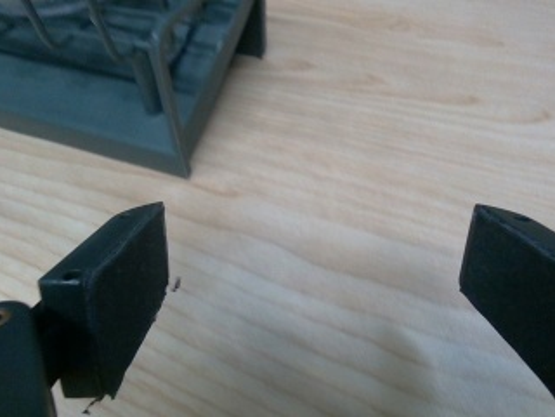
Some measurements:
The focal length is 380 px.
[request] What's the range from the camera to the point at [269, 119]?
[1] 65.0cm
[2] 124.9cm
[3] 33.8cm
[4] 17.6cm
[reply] 4
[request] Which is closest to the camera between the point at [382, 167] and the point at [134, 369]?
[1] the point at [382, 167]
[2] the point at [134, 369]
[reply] 2
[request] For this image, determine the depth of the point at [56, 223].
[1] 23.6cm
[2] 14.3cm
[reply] 2
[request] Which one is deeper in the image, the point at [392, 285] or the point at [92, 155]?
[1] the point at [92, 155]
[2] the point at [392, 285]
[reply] 1
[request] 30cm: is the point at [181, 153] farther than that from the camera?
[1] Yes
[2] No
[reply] 2
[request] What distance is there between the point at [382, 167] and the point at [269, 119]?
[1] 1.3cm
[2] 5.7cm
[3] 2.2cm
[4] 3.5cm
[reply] 2
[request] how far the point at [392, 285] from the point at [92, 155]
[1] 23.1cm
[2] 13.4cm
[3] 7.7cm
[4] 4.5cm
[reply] 2
